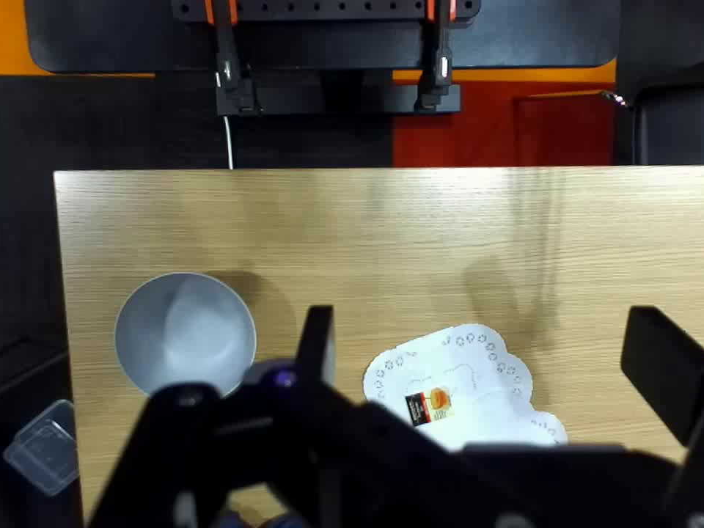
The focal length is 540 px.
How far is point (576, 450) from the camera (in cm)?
9.7
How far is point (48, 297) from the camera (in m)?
1.408
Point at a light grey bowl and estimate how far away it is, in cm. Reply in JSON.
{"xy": [185, 325], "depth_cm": 71.2}
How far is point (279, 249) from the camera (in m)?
0.719
